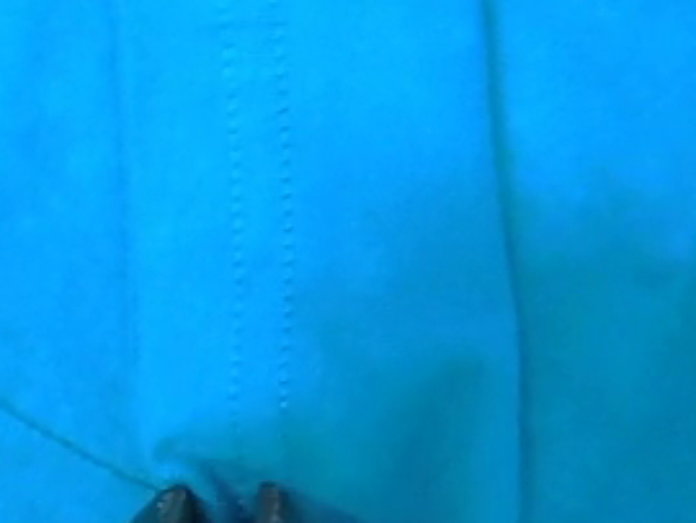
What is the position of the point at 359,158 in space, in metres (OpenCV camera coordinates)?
(0.001, -0.014, 0.141)

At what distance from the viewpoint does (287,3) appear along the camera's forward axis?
5.49 inches

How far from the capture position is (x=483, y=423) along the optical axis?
145mm

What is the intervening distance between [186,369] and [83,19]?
0.049 meters

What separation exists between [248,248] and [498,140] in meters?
0.038

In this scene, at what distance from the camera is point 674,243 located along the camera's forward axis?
14.7 centimetres

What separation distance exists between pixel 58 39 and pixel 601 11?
0.240 ft

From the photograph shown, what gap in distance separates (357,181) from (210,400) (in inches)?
1.42

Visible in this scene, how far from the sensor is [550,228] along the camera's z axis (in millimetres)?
146

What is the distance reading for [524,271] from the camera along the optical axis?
0.481 feet

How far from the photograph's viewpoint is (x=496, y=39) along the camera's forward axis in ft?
0.474

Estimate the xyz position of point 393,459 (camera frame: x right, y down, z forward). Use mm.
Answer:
(6, 28, 143)

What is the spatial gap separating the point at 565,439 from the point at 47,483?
76 millimetres

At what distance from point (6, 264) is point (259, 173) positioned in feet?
0.123

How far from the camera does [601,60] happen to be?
0.145m

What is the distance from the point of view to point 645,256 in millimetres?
147

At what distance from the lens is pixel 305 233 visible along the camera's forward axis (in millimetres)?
140

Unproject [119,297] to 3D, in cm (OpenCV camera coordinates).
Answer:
(-3.2, 0.5, 14.0)
